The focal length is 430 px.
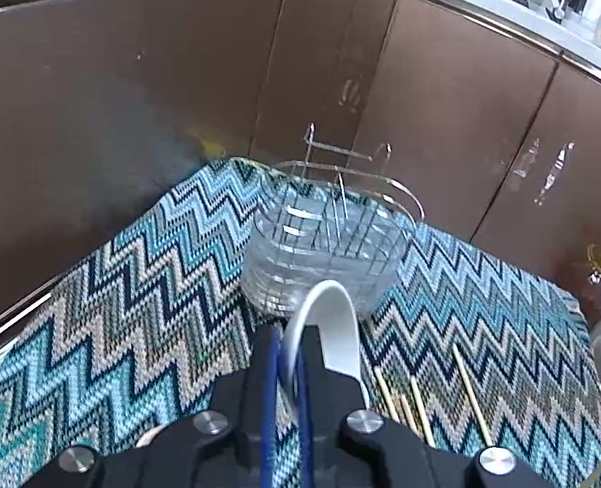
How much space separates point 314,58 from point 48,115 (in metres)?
0.546

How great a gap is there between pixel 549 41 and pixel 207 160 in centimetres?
89.1

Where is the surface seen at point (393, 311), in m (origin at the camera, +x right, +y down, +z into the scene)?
(0.103, 0.076, 0.470)

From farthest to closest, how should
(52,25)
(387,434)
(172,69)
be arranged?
(172,69)
(52,25)
(387,434)

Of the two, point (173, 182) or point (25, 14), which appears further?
point (173, 182)

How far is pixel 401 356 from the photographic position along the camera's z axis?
42.2cm

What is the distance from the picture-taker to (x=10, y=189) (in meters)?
0.313

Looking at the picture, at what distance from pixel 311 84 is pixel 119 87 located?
48.6 cm

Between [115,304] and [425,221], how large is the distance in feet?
3.552

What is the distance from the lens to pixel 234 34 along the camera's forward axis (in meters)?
0.497

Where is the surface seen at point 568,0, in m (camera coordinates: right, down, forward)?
(0.961, -0.843, 1.127)

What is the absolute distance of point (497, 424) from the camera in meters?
0.373

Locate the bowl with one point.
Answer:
(326, 334)

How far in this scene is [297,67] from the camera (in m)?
0.702

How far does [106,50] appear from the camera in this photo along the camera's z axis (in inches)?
13.17

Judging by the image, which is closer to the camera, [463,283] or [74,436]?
[74,436]

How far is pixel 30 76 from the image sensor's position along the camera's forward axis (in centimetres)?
27.5

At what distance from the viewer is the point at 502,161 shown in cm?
108.7
